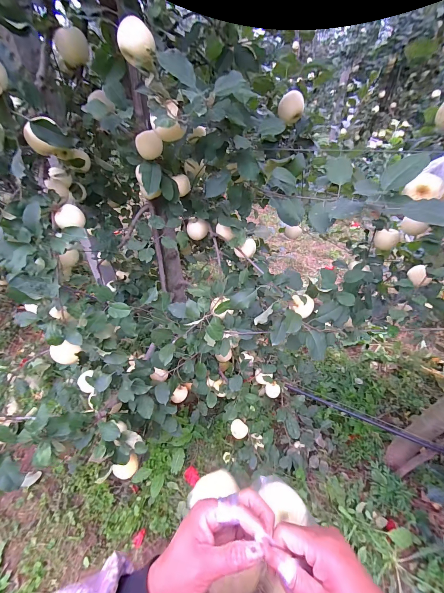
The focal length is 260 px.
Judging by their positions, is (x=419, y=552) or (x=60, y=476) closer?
(x=419, y=552)

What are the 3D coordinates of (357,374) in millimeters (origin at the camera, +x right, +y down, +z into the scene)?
(805, 466, 1565)

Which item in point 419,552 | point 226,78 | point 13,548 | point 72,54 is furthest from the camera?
point 13,548

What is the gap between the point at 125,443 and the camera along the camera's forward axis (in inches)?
31.74

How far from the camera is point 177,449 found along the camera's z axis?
1.291 metres

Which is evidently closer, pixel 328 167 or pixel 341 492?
pixel 328 167

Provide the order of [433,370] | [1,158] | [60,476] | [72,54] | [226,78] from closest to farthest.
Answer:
1. [226,78]
2. [1,158]
3. [72,54]
4. [60,476]
5. [433,370]

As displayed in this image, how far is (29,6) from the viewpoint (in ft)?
2.176

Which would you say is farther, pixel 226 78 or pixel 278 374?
pixel 278 374

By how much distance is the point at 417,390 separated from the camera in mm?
1450

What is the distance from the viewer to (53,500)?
1.282m

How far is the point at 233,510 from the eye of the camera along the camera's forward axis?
0.259 meters

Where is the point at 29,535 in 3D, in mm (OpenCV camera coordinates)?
(-860, 1065, 1173)

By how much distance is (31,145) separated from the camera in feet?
2.221

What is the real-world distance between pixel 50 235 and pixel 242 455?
3.548 feet

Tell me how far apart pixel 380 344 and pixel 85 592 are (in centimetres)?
198.5

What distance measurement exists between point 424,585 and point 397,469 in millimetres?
354

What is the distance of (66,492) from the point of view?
1.304 meters

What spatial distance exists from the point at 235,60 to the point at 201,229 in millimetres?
507

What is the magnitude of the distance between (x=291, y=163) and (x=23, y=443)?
1.062 meters

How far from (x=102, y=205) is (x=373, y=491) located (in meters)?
1.829

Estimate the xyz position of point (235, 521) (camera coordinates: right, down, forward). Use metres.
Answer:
(0.014, 0.219, 0.256)

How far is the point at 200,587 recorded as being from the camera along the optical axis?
0.229 m
